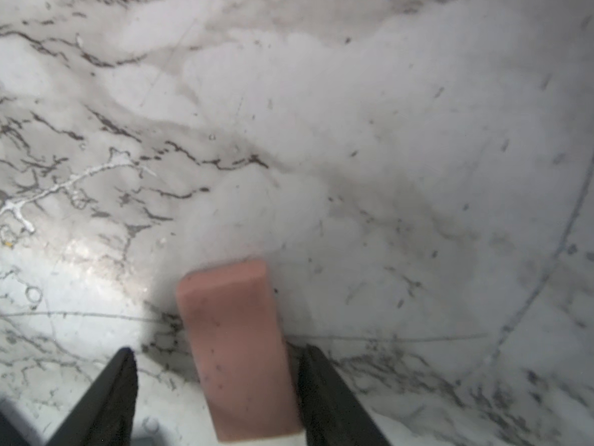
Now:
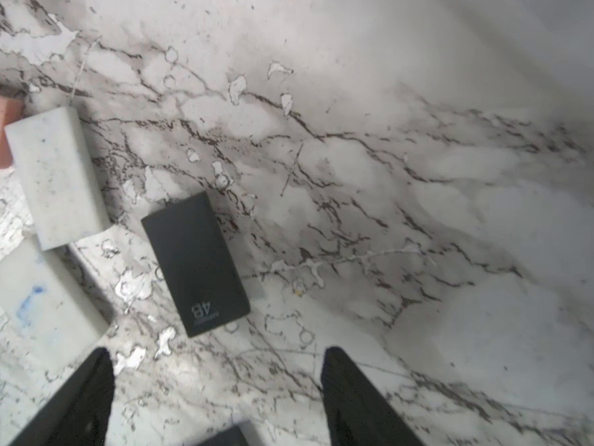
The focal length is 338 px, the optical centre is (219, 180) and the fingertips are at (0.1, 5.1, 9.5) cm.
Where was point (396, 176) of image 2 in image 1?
[76, 68]
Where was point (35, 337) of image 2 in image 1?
out of view
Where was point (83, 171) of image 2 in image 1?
out of view
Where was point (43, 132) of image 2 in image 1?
out of view
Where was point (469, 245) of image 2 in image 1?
[189, 139]
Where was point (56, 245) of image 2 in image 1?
out of view
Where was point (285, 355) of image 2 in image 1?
[18, 320]
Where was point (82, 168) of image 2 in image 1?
out of view
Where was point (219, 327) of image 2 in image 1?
out of view
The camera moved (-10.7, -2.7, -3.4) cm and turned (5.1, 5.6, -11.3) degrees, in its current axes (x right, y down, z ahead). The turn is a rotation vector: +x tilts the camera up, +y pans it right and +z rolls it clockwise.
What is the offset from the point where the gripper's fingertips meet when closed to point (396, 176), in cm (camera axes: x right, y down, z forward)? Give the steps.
Same point in image 1: (76, 68)
Lens distortion: small
With the camera's turn undone = (76, 68) rotated by (-5.1, -5.6, 11.3) degrees = (63, 67)
Disparity in x = 63 - 396 = -333 px
Pixels from centre = 63 - 219 = -156 px
Depth = (focal length · move right - pixels from centre · move ahead) / disparity = (338 · (-10.7) - (-156) · (-3.4)) / (-333) = (-3616.6 - 530.4) / (-333) = -4147 / (-333) = 12.5 cm
Right of the camera = (x - centre x) · depth / focal length = (396 - 219) · 12.5 / 338 = 6.5 cm
Down from the camera = (y - centre y) · depth / focal length = (176 - 180) · 12.5 / 338 = -0.1 cm
Offset = (right, down, depth) - fingertips = (6.5, -0.1, 12.5) - (0.1, 5.1, 9.5) = (6.4, -5.2, 3.0) cm
Is that point where the fingertips would close? no
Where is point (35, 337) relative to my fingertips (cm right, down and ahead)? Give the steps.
Same point in image 1: out of view, so can't triangulate
Depth by eye ≈ 12.4 cm
Right of the camera ≈ -6.8 cm
Down from the camera ≈ 5.4 cm
Offset = (right, down, depth) - fingertips = (-6.8, 5.4, 12.4) - (0.1, 5.1, 9.5) = (-6.9, 0.3, 2.9) cm
Is that point where the fingertips would close? no
